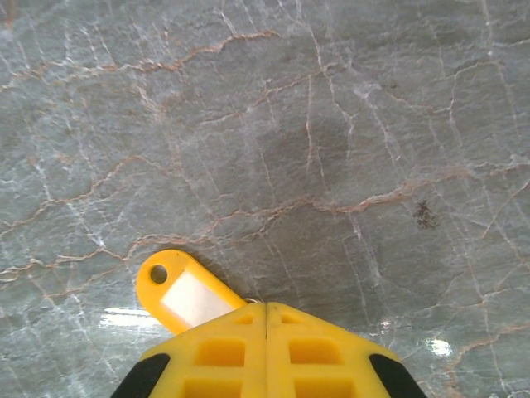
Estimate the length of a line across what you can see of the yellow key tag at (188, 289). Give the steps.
True span ≈ 2.3 cm
Edge pixels: (161, 322), (206, 269)
Apparent span = √((206 − 161)² + (322 − 269)²) = 70 px
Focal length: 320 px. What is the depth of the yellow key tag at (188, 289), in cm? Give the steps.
Distance = focal length × true span / apparent span = 320 × 2.3 / 70 = 10.5 cm
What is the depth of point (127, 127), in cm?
10.1
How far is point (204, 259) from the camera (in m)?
0.104
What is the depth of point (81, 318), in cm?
11.1
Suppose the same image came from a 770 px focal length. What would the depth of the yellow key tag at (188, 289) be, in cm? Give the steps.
Distance = focal length × true span / apparent span = 770 × 2.3 / 70 = 25.3 cm
